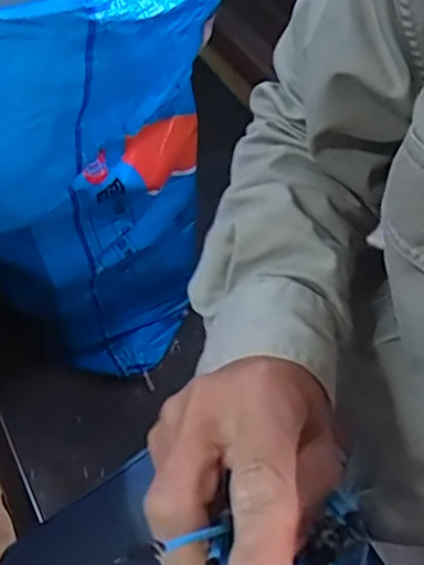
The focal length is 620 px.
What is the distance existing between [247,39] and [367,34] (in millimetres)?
1230

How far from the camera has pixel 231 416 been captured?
22.4cm

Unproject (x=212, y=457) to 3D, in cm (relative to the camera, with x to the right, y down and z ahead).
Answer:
(0.0, 5.9, 21.8)

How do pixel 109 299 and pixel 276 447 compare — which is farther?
pixel 109 299

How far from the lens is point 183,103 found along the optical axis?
811mm

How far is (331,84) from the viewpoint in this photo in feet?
0.953

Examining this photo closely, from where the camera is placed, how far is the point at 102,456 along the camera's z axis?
1009 mm

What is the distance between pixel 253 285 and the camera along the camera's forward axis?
12.89 inches

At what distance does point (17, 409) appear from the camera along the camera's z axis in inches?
38.63

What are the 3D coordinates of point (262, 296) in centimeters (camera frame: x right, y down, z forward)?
(2.4, 0.6, 31.9)

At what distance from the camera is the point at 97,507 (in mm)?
474

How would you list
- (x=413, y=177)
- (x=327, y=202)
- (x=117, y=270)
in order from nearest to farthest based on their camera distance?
(x=413, y=177)
(x=327, y=202)
(x=117, y=270)

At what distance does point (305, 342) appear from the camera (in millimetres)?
293

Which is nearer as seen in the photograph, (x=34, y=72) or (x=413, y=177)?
(x=413, y=177)

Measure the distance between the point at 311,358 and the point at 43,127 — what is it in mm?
363

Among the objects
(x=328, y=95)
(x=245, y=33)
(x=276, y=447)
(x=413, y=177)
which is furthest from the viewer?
(x=245, y=33)

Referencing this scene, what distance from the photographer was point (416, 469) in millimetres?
367

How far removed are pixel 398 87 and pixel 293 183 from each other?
0.266 ft

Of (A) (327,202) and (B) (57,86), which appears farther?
(B) (57,86)

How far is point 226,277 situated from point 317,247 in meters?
0.050

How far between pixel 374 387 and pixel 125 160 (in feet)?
1.511

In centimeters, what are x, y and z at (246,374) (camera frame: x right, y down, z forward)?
(1.2, 3.3, 23.0)

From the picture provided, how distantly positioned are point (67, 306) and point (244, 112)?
0.747 m
